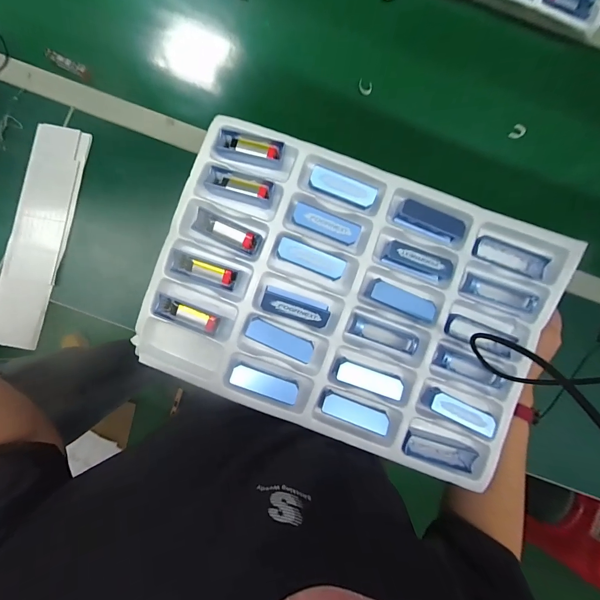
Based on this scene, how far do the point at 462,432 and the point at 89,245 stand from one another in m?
0.582

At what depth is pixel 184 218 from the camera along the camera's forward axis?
0.364 metres

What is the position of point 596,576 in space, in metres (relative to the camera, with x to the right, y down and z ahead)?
(0.788, 0.733, 0.942)

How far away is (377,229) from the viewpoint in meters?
0.378

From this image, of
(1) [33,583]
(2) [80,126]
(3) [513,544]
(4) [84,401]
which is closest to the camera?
(1) [33,583]

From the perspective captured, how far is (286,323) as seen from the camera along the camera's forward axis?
1.231ft

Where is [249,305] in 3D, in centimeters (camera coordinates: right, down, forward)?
(-5.8, 0.5, 36.7)

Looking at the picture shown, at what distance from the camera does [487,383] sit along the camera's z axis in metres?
0.415

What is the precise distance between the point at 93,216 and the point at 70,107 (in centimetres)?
18.7

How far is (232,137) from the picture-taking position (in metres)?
0.371

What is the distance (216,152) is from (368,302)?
254 mm

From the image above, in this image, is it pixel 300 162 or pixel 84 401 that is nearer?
pixel 300 162

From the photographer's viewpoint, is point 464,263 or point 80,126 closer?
point 464,263

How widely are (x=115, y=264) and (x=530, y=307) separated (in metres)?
0.570

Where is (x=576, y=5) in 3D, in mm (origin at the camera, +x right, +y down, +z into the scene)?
(470, -505, 555)

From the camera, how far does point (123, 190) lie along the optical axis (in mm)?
490

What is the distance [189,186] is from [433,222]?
0.966ft

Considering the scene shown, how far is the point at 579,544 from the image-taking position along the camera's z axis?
951mm

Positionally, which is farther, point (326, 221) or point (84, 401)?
point (84, 401)

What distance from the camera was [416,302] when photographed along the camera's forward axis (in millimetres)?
390

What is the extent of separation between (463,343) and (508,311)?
2.60 inches

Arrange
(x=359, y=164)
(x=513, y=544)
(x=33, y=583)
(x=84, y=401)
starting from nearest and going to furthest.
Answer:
(x=33, y=583) → (x=359, y=164) → (x=513, y=544) → (x=84, y=401)

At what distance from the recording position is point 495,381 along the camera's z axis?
40.5 centimetres
